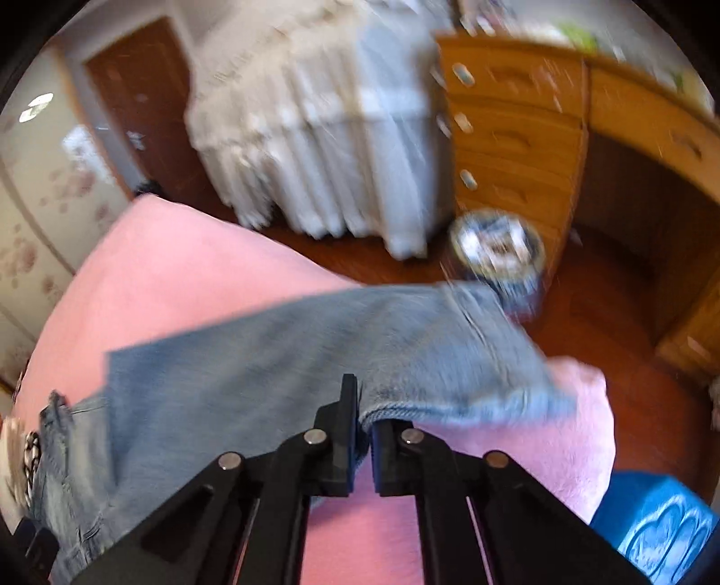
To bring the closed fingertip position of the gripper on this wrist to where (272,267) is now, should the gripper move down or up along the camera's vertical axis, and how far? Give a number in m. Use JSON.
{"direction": "up", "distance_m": 0.081}

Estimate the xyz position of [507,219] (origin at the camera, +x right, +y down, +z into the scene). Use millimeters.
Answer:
(392, -241, 633)

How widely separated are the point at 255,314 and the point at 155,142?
2731 mm

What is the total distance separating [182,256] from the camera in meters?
0.352

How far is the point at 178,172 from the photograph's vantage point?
196.8cm

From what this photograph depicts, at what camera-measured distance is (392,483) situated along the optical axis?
0.229 feet

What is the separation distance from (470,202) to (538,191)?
22.0 centimetres

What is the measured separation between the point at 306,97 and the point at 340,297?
714 millimetres

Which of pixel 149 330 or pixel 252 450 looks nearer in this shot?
pixel 252 450

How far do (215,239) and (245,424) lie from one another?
28.1 cm

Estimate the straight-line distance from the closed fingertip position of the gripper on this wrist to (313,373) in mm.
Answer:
68

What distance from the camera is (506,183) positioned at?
1.897 feet

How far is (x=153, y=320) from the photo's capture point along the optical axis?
290 millimetres

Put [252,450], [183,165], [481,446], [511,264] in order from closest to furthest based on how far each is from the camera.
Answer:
[481,446], [252,450], [511,264], [183,165]

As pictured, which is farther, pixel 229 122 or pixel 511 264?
pixel 229 122

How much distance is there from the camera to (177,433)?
18.2 centimetres

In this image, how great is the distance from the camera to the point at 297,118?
67.9 cm

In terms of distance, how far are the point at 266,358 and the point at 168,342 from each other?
4.31 inches

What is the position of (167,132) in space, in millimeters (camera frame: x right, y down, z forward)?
(-1790, -1638, 1669)

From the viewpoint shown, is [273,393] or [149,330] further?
[149,330]

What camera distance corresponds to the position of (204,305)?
0.272 metres

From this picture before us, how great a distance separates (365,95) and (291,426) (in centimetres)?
67.1

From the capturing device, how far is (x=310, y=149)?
778mm

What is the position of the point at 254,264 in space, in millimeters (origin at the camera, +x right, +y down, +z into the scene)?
(-119, -51, 290)

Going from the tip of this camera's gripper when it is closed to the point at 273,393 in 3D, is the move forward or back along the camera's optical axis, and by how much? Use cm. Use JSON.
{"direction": "forward", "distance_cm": 5.7}

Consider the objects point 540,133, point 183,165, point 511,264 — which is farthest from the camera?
point 183,165

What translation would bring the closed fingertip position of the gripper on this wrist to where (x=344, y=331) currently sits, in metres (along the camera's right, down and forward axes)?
(-0.013, -0.020, 0.072)
